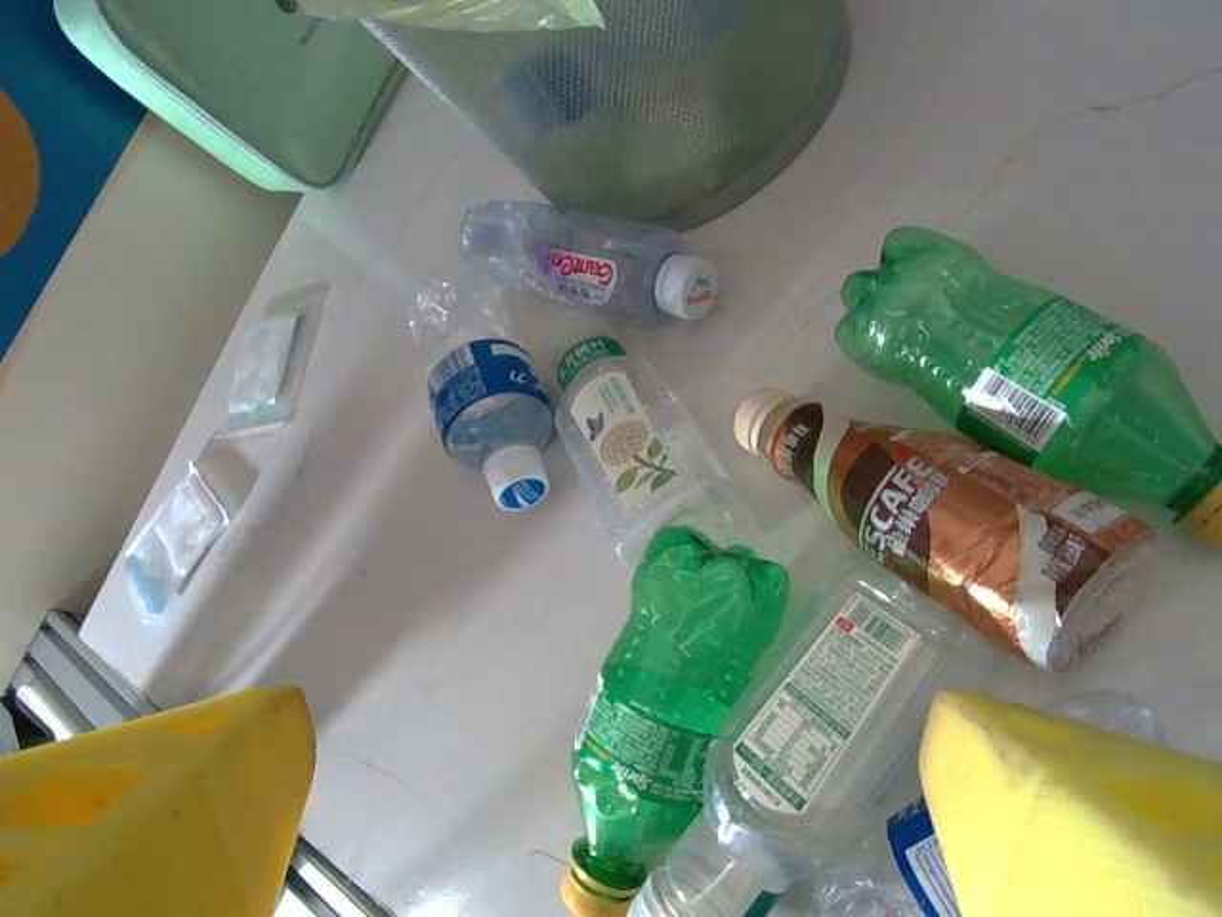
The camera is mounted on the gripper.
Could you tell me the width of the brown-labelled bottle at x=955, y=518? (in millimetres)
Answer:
Just about 55 mm.
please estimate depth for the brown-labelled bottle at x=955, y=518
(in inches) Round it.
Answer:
Maybe 10 in.
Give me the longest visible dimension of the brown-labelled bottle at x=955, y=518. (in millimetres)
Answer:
I'd say 162 mm.
